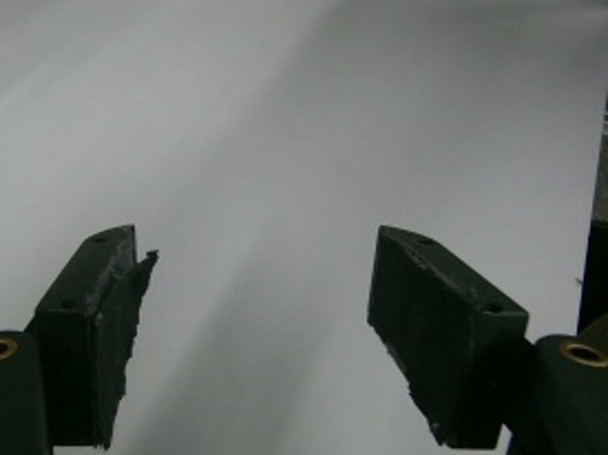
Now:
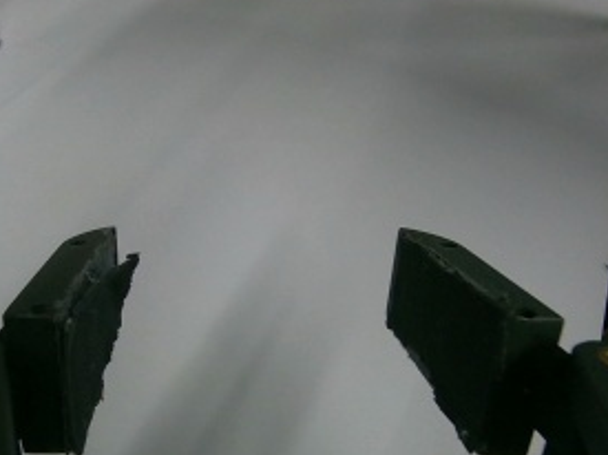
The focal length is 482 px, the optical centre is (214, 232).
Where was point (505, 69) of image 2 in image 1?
[472, 74]
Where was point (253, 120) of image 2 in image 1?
[213, 139]
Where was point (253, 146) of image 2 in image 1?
[213, 168]
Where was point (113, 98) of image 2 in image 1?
[68, 122]
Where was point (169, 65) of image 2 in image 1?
[126, 84]
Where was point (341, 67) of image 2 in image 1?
[304, 79]
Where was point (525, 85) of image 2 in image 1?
[492, 89]
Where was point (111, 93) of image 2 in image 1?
[66, 118]
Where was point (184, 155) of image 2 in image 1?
[142, 181]
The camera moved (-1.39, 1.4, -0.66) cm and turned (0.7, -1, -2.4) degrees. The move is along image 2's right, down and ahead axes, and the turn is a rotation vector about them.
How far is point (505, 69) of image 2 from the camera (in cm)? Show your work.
Match in image 1: (472, 74)
Lens distortion: small
Corrected for the turn = (472, 74) rotated by (-0.7, 1, 2.4) degrees = (488, 90)
Disparity in y = 90 - 69 = 21 px
Pixels from centre = 90 - 232 = -142 px
Depth = (focal length * move down - pixels from centre * move ahead) / disparity = (482 * 1.4 - (-142) * (-0.66)) / 21 = (674.8 - 93.72) / 21 = 581.08 / 21 = 27.7 cm
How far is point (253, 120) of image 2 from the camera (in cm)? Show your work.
Match in image 1: (213, 139)
Lens distortion: small
Corrected for the turn = (213, 139) rotated by (-0.7, 1, 2.4) degrees = (225, 145)
Disparity in x = 225 - 253 = -28 px
Pixels from centre = 225 - 214 = 11 px
Depth = (focal length * move right - pixels from centre * move ahead) / disparity = (482 * (-1.39) - 11 * (-0.66)) / (-28) = (-669.98 - (-7.26)) / (-28) = -662.72 / (-28) = 23.7 cm
